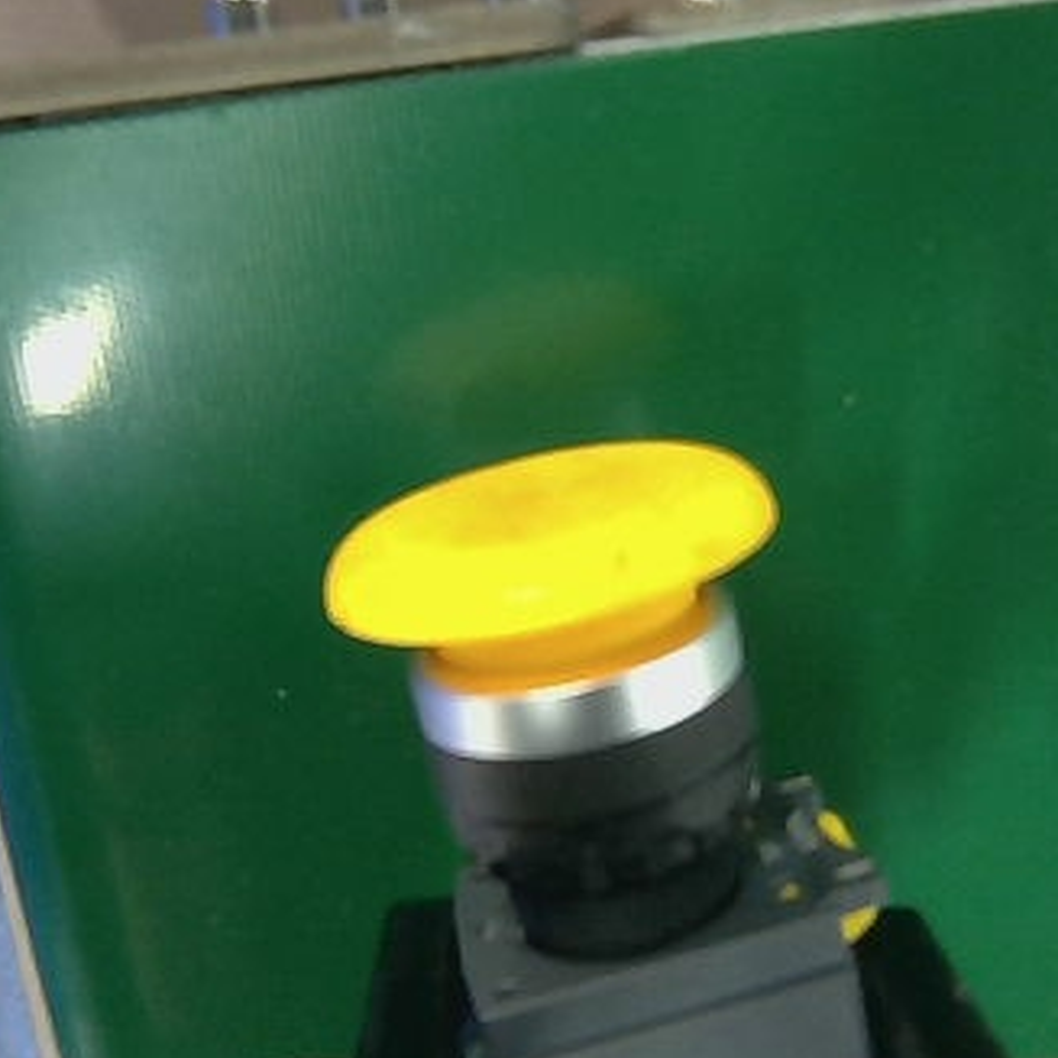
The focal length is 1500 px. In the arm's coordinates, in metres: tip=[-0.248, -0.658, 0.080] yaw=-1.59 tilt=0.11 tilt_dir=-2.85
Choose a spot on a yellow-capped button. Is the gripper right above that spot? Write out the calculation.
Yellow-capped button: pixel (545, 567)
Spot straight below the gripper: (652, 996)
Offset right in the picture ≈ -0.010 m
Offset up in the picture ≈ 0.053 m
Picture right, in the arm's axes = (cos(yaw), sin(yaw)) = (cos(-1.59), sin(-1.59)) = (-0.019, -1.000)
Picture up, in the arm's axes = (-sin(yaw), cos(yaw)) = (1.000, -0.019)
Move = offset right * picture right + offset up * picture up = -0.010 * (-0.019, -1.000) + 0.053 * (1.000, -0.019) = (0.053, 0.009) m
New position = tip + move = (-0.248, -0.658) + (0.053, 0.009) = (-0.195, -0.649) m
Distance to move = sqrt(0.053^2 + 0.009^2) = 0.054 m
Lined up (within 0.02 m)? 0.054 >= 0.02, so no
